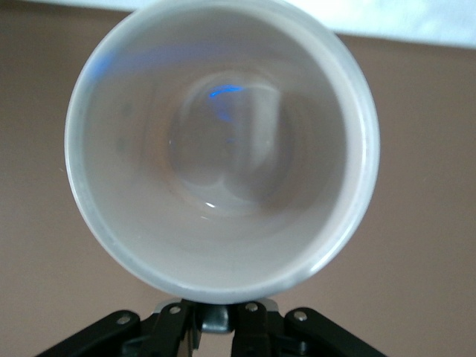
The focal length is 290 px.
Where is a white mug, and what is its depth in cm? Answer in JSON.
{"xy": [222, 144], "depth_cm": 16.9}
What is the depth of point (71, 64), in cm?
20.7
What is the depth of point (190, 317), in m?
0.114
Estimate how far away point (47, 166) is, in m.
0.218
